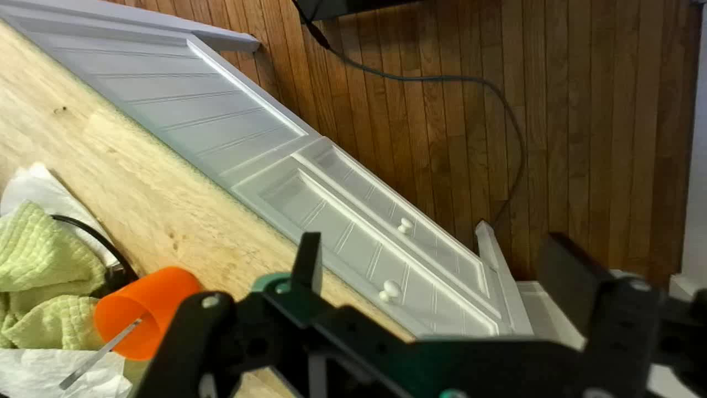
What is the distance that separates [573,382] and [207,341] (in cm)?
7.6

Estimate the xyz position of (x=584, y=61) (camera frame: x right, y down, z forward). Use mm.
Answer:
(606, -374, 1077)

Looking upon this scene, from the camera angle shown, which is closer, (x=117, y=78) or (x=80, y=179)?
(x=80, y=179)

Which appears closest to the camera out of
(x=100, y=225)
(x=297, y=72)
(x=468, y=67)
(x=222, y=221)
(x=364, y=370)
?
(x=364, y=370)

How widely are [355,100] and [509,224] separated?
24.03 inches

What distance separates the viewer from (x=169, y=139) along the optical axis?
1.459 feet

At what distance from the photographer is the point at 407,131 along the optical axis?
1.229 meters

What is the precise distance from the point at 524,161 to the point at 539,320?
0.451 metres

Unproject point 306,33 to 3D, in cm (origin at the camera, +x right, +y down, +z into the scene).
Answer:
(-14.9, -49.7, 120.1)

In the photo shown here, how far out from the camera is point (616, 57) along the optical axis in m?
1.060

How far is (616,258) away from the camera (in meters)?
1.233

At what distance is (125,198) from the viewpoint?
45.8 cm

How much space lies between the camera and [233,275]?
0.461m

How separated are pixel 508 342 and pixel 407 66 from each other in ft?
3.806

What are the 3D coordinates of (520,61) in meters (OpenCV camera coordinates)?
(0.448, -0.384, 1.107)

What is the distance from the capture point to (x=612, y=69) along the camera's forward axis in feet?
3.512

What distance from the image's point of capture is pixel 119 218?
18.40 inches

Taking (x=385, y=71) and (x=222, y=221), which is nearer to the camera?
(x=222, y=221)

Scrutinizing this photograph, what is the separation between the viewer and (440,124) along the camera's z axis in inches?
47.37

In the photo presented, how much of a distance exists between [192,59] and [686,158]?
1264 millimetres

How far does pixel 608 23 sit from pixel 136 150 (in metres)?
1.143

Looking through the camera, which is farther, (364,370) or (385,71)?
(385,71)

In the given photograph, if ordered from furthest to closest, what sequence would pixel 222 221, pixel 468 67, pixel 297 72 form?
pixel 297 72, pixel 468 67, pixel 222 221
